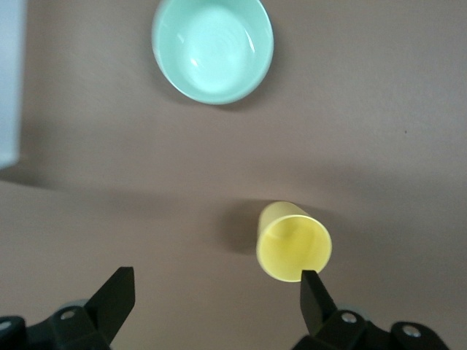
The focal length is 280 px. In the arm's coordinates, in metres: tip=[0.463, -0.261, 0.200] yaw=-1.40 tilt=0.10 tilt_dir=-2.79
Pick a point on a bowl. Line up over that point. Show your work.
Bowl: pixel (213, 49)
Where the gripper would land: (225, 197)
Error right in the image ~ -0.009 m
Error up in the image ~ 0.178 m
Image right, in the arm's axes = (cos(yaw), sin(yaw)) = (cos(-1.40), sin(-1.40)) = (0.170, -0.985)
Image up, in the arm's axes = (-sin(yaw), cos(yaw)) = (0.985, 0.170)
Move = error right * image right + error up * image up = -0.009 * (0.170, -0.985) + 0.178 * (0.985, 0.170) = (0.174, 0.039) m
Goal = tip + move = (0.463, -0.261) + (0.174, 0.039) = (0.637, -0.222) m
Length of the move = sqrt(0.174**2 + 0.039**2) = 0.178 m
Lined up to begin with (within 0.02 m)? 0.178 >= 0.02, so no
